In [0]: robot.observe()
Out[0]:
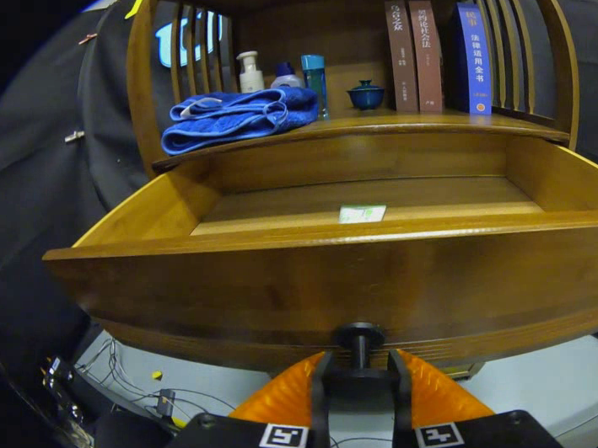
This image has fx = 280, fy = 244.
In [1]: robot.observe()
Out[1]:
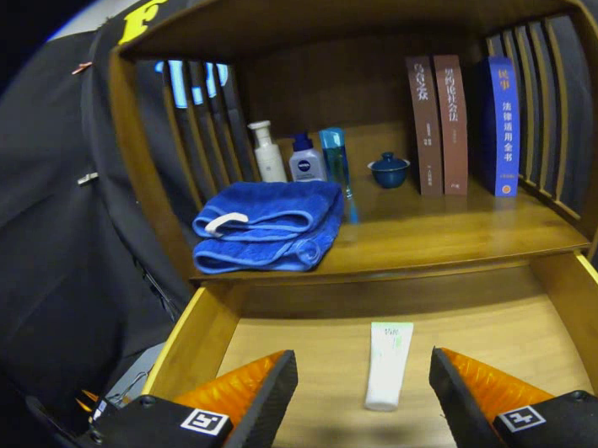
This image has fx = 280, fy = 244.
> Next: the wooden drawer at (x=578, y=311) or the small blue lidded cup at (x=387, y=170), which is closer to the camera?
The wooden drawer.
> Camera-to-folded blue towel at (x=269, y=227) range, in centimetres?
32.5 cm.
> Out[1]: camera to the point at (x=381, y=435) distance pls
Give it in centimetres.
19.3 cm.
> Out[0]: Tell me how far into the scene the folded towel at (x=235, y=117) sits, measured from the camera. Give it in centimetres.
28.8 cm.
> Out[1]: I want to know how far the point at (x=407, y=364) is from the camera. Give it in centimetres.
26.5 cm.
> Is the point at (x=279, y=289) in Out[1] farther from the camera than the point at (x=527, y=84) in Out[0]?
Yes.
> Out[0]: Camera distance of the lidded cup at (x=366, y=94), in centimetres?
42.8 cm.
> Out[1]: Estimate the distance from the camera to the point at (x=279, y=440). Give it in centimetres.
21.8 cm.
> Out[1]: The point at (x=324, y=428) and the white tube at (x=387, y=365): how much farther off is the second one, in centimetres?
4.3 cm.
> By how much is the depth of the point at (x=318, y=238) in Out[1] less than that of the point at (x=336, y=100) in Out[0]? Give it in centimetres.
23.2 cm.
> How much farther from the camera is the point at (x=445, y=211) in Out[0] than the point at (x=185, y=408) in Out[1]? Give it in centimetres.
22.4 cm.
